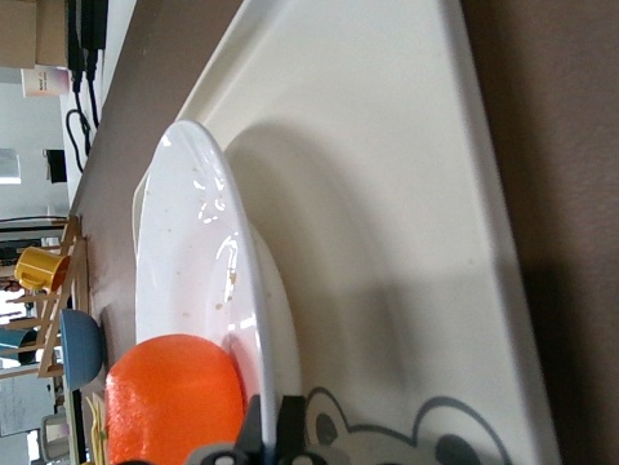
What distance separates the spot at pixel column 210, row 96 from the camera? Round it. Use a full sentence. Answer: The camera sees the spot at pixel column 210, row 96 at a depth of 0.28 m.
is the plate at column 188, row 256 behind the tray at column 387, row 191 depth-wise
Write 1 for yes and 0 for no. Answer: 1
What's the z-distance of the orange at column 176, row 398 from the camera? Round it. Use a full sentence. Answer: The distance from the camera to the orange at column 176, row 398 is 0.19 m.
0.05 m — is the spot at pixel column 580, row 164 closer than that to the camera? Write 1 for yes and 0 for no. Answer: 0
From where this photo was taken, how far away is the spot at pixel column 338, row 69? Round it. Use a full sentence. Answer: Measured from the camera, the spot at pixel column 338, row 69 is 0.17 m away.
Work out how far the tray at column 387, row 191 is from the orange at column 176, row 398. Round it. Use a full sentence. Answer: The straight-line distance between the tray at column 387, row 191 and the orange at column 176, row 398 is 0.11 m.
